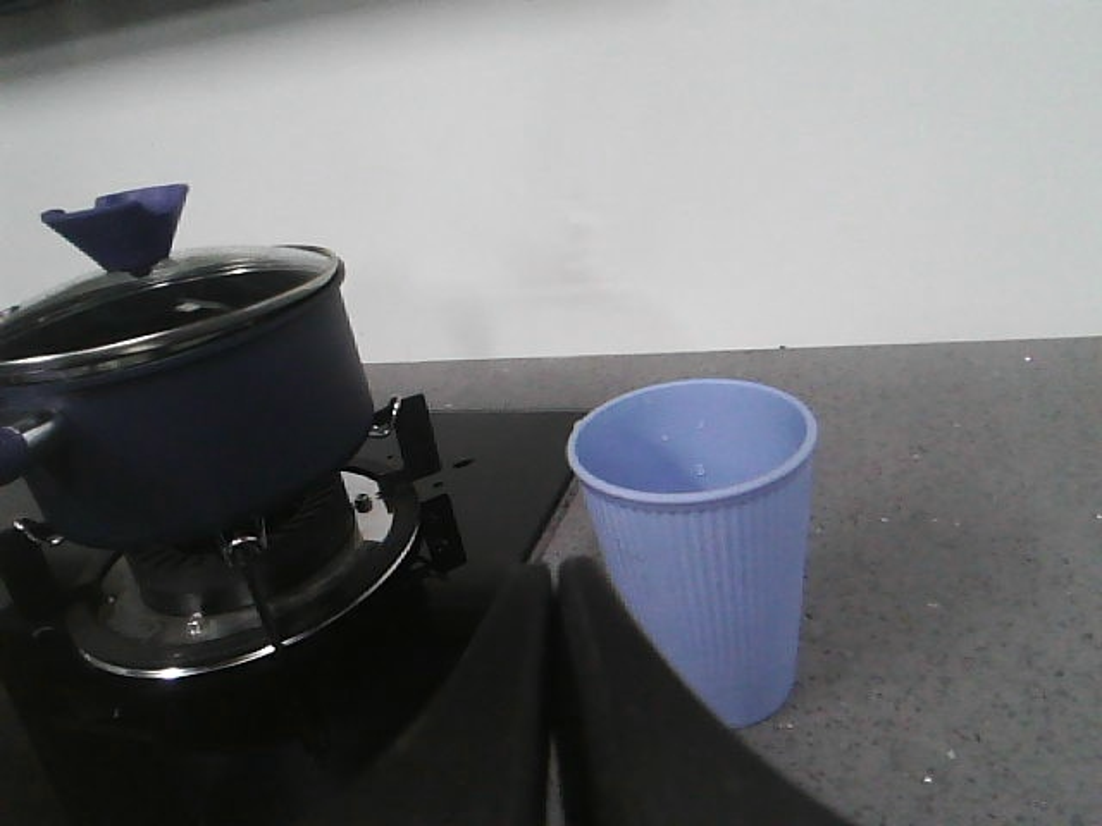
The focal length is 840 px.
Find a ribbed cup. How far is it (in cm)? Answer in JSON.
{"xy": [694, 468], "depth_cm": 32.5}
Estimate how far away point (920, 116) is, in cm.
52.3
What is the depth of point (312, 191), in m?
0.644
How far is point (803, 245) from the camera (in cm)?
57.3
